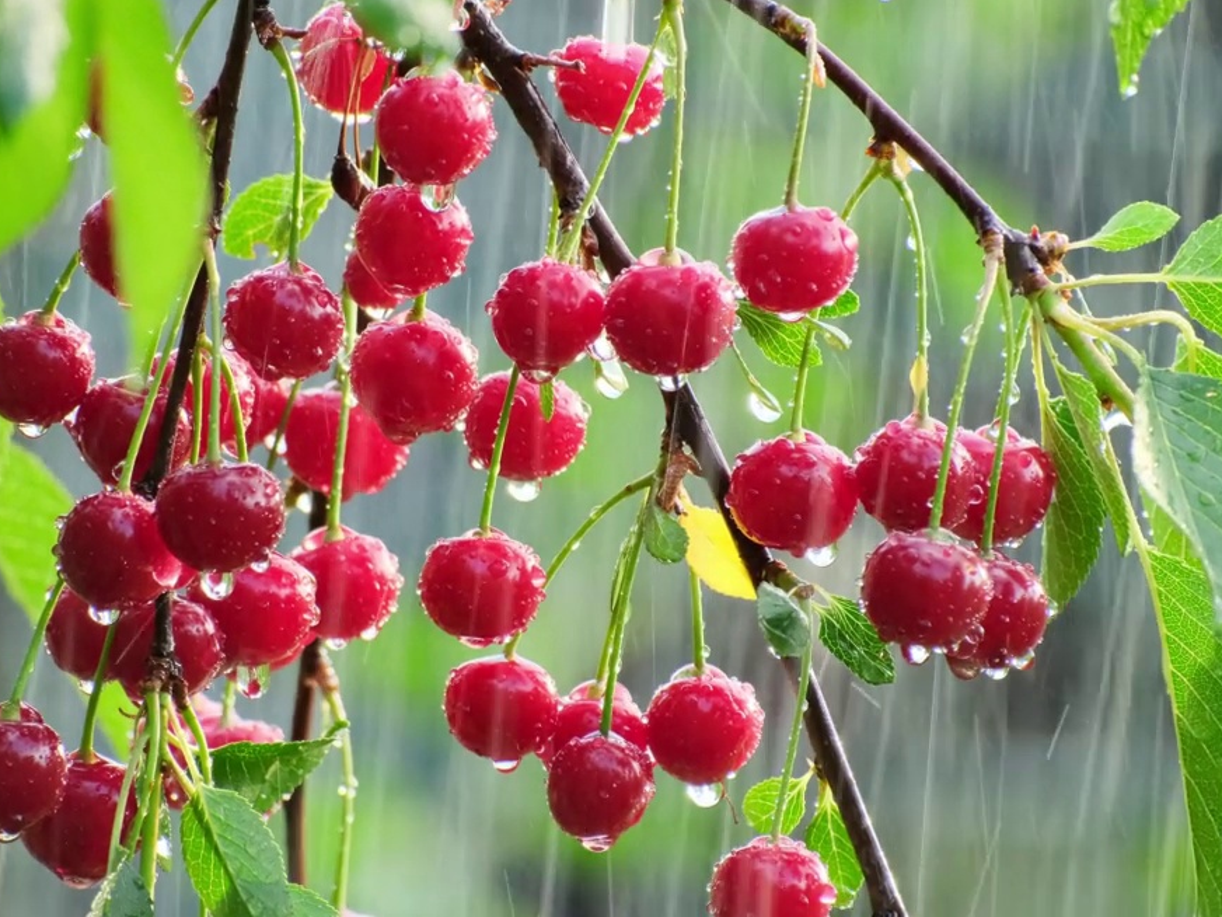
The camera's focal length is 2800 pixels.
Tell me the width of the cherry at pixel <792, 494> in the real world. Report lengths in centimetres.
About 1.9 cm.

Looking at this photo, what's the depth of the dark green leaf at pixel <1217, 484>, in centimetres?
About 38.7 cm.

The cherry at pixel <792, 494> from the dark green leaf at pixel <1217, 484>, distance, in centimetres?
About 7.9 cm.

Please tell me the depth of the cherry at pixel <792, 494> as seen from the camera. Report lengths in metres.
About 0.445 m.

